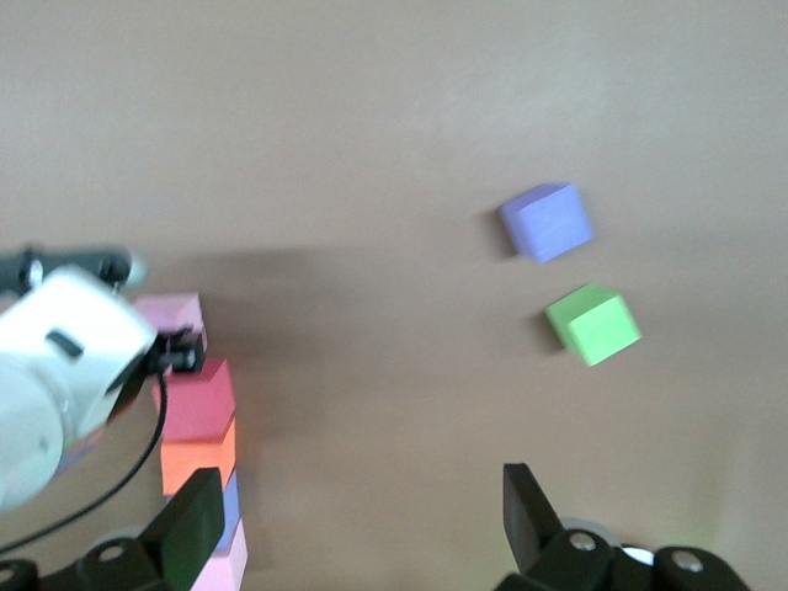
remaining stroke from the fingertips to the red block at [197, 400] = 30.2 centimeters.
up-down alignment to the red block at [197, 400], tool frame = Down 7.8 centimeters.
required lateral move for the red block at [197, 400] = Left.
